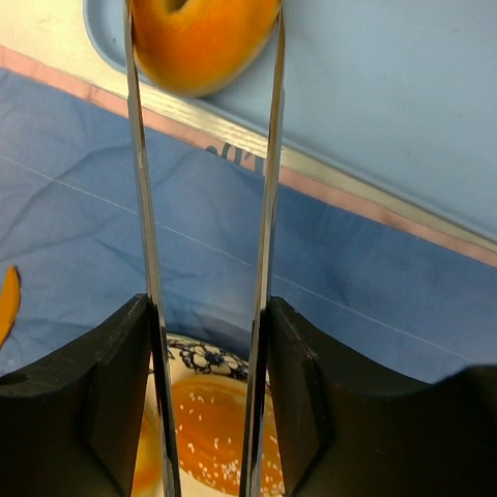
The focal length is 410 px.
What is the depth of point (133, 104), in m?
0.22
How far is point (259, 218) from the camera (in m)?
0.22
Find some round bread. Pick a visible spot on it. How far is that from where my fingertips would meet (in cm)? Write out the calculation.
Where the fingertips would meet: at (207, 304), depth ≈ 14.9 cm
Round bread: at (201, 41), depth ≈ 16.8 cm
Ahead = object depth - fingertip depth = 16.8 - 14.9 = 1.9 cm
Right of the fingertips ≈ -0.3 cm
Down from the fingertips ≈ -10.6 cm
Straight-line distance = sqrt(ahead^2 + right^2 + down^2) = sqrt(1.9^2 + (-0.3)^2 + (-10.6)^2) = 10.8 cm
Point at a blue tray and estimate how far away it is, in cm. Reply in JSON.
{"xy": [398, 83], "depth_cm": 19.8}
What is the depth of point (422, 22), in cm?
19.1
